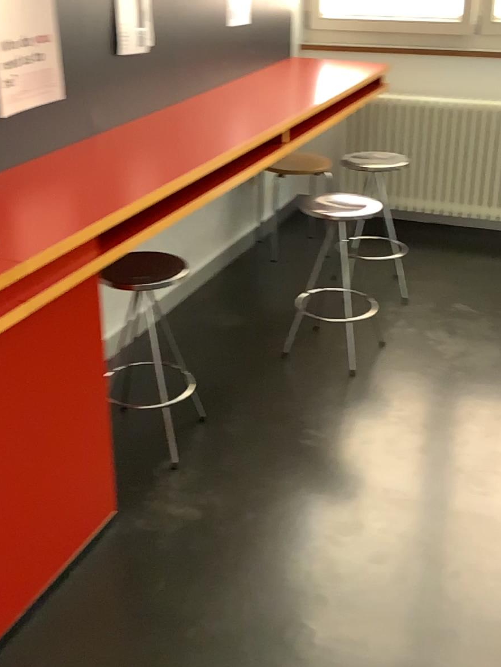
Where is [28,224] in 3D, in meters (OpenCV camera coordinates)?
(-0.52, -0.26, 2.09)

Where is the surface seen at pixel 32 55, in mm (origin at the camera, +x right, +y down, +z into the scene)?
(-626, -799, 2521)

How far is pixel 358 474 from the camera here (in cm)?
274

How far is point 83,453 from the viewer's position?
7.54 ft

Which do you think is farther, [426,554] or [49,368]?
[426,554]

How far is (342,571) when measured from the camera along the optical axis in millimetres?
2354

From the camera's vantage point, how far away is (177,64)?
336 cm

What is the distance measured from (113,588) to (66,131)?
1.36 m

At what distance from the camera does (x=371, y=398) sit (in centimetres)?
316

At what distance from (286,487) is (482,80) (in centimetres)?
265

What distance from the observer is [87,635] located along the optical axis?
2146mm

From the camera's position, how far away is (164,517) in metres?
2.55

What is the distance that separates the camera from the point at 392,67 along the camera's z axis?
4.54 m

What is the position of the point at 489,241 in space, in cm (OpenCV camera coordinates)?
(121, -46, 455)

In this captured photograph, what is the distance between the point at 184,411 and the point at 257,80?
1.55 metres

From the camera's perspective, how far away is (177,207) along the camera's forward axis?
2485 millimetres

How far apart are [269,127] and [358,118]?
1647mm

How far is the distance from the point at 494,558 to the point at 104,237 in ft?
4.25

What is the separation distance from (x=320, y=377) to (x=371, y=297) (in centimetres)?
75
